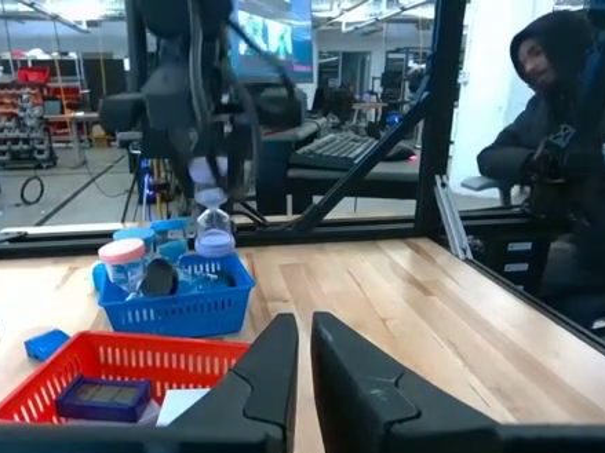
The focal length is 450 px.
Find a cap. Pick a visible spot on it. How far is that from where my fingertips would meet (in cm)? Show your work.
Where the fingertips would meet: at (305, 329), depth ≈ 11.0 cm
Cap: at (120, 252), depth ≈ 42.6 cm
Ahead = object depth - fingertip depth = 42.6 - 11.0 = 31.6 cm
Right of the fingertips ≈ -14.8 cm
Down from the fingertips ≈ -1.8 cm
Distance = √(ahead² + right² + down²) = √(31.6² + (-14.8)² + (-1.8)²) = 34.9 cm
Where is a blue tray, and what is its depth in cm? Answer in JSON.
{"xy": [203, 314], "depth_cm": 45.1}
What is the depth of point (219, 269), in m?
0.508
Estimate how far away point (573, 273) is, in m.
1.189
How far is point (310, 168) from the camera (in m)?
1.031
